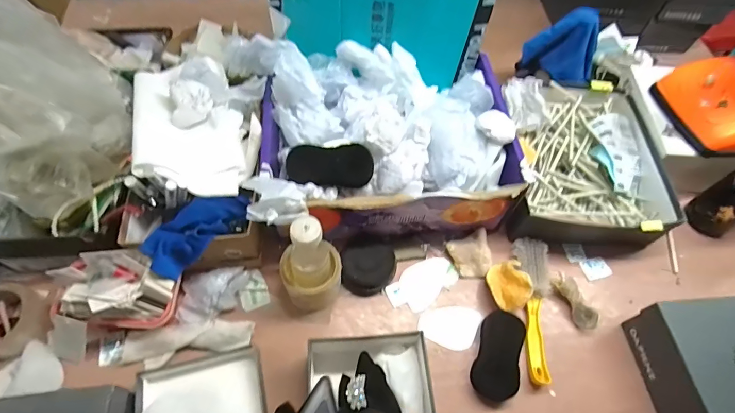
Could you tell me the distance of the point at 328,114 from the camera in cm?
69.9

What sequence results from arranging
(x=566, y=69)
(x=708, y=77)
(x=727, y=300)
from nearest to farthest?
(x=727, y=300) < (x=708, y=77) < (x=566, y=69)

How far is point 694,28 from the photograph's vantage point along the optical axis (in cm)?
92.7

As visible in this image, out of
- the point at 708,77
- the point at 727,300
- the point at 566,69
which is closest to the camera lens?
the point at 727,300

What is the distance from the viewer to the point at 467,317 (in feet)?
2.13

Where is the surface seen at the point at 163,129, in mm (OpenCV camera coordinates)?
(-321, -121, 640)

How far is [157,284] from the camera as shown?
1.883 ft

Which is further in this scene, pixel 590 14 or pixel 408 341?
pixel 590 14

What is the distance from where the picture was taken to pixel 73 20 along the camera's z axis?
3.369ft

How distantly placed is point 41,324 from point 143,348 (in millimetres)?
156

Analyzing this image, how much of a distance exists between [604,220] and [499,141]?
0.847ft

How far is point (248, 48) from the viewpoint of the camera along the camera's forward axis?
68.0cm

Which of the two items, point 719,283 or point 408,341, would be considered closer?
point 408,341

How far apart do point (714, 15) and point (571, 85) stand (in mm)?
404

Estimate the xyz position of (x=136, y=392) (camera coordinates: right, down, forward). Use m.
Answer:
(-0.313, 0.253, 0.554)

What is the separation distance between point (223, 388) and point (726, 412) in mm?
648

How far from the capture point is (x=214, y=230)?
585 mm

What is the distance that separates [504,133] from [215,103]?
0.47 meters

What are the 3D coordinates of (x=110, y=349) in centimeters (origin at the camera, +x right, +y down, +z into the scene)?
(-38.4, 21.4, 60.8)

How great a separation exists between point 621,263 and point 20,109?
0.94 metres

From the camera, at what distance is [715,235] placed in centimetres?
72.2

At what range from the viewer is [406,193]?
0.60m

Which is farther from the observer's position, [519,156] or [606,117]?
[606,117]
